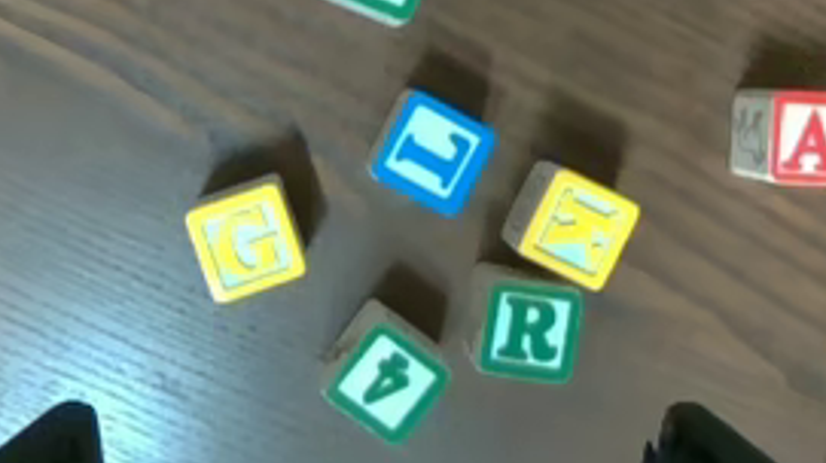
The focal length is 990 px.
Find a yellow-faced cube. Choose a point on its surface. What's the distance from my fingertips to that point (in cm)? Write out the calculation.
Where the fingertips would meet: at (356, 460), depth ~ 9.5 cm
Yellow-faced cube: at (242, 226), depth ~ 30.4 cm
Forward = object depth - fingertip depth = 30.4 - 9.5 = 20.9 cm
Right of the fingertips ~ -3.7 cm
Down from the fingertips ~ 0.2 cm
Total distance = sqrt(forward**2 + right**2 + down**2) = sqrt(20.9**2 + (-3.7)**2 + 0.2**2) = 21.2 cm
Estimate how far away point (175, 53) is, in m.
0.33
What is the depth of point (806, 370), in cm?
35.0
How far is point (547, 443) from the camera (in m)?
0.34
